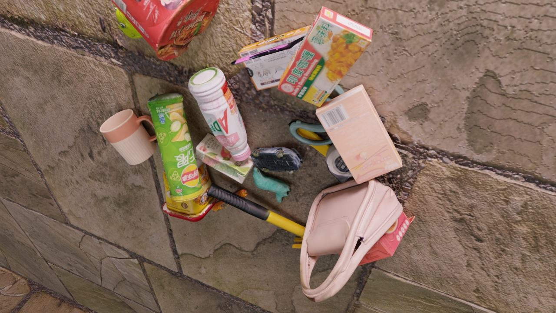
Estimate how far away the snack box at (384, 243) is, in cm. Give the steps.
Edge pixels: (404, 213), (358, 265)
Actual size across the view ≈ 13.7 cm
Size in pixels = √((404 − 358)² + (265 − 213)²) = 69 px
Focal length ≈ 400 px
Distance = focal length × actual size ÷ size in pixels = 400 × 13.7 ÷ 69 = 79.4 cm
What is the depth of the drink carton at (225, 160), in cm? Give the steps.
Edge pixels: (198, 143), (248, 174)
Actual size across the view ≈ 12.5 cm
Size in pixels = √((248 − 198)² + (174 − 143)²) = 59 px
Distance = focal length × actual size ÷ size in pixels = 400 × 12.5 ÷ 59 = 84.7 cm
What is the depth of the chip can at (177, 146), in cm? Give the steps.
Edge pixels: (163, 93), (186, 199)
Actual size across the view ≈ 22.5 cm
Size in pixels = √((186 − 163)² + (199 − 93)²) = 108 px
Distance = focal length × actual size ÷ size in pixels = 400 × 22.5 ÷ 108 = 83.3 cm
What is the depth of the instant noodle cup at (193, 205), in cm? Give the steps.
Edge pixels: (199, 166), (198, 221)
Actual size across the view ≈ 13.2 cm
Size in pixels = √((199 − 198)² + (221 − 166)²) = 55 px
Distance = focal length × actual size ÷ size in pixels = 400 × 13.2 ÷ 55 = 96.0 cm
